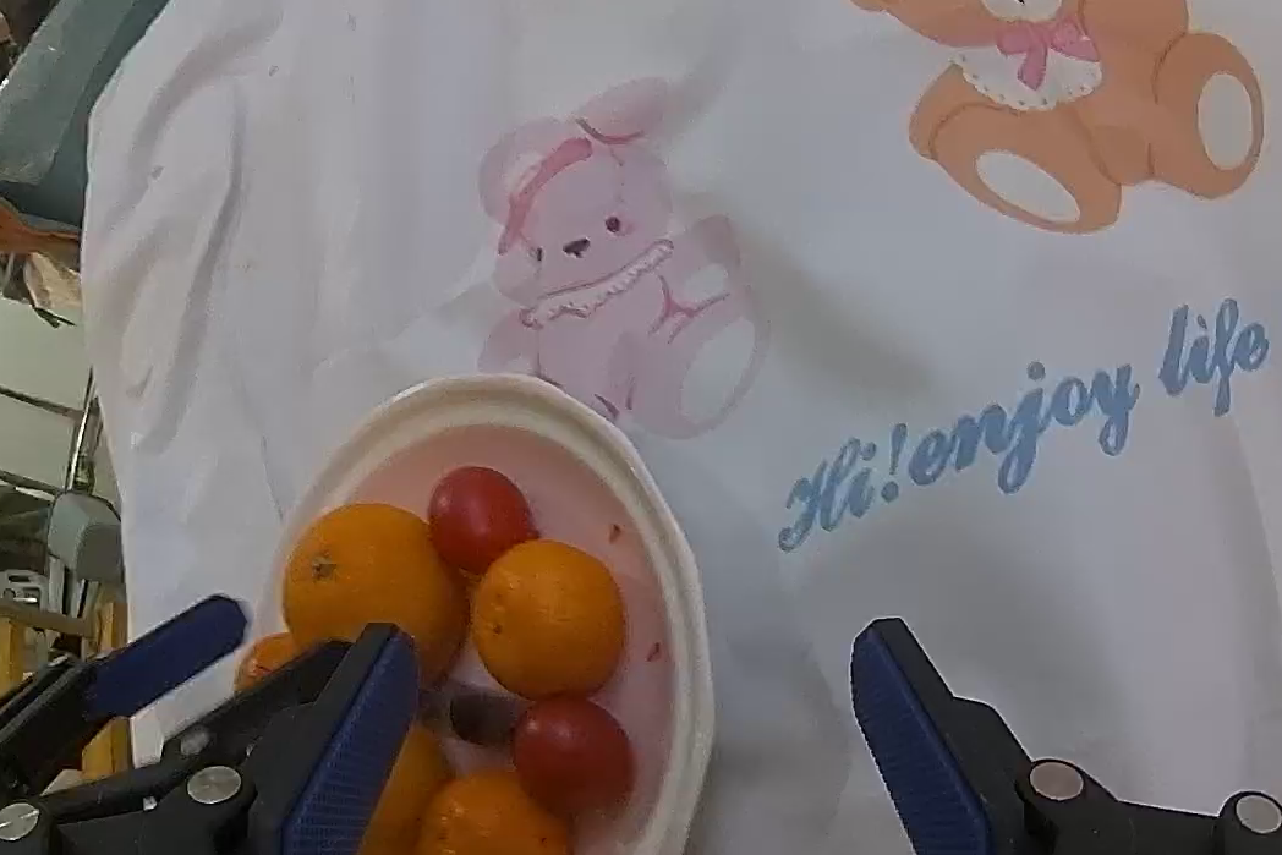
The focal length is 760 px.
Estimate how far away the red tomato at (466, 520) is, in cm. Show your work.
Physical size ≈ 3.1 cm
Opposite edges: (433, 543), (516, 488)
Size in pixels = √((516 - 433)² + (543 - 488)²) = 100 px
Depth = focal length · physical size / size in pixels = 760 · 3.1 / 100 = 23.6 cm
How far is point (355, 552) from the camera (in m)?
0.214
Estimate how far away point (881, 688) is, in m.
0.103
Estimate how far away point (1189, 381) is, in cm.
13.5
